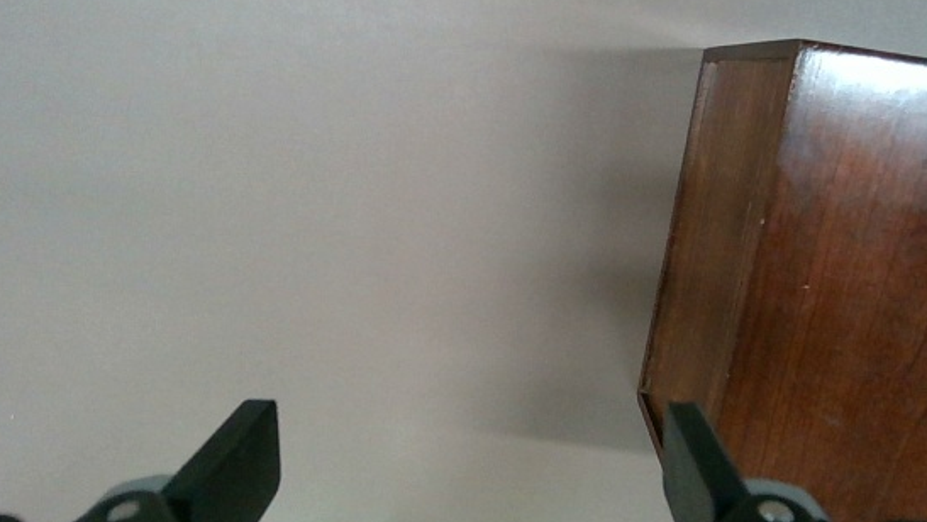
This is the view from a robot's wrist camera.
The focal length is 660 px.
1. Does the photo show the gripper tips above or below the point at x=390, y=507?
above
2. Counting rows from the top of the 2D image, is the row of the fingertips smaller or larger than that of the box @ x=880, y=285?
larger
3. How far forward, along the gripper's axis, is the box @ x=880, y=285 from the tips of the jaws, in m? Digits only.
0.254
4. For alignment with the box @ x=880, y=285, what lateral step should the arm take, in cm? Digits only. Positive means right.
24.6
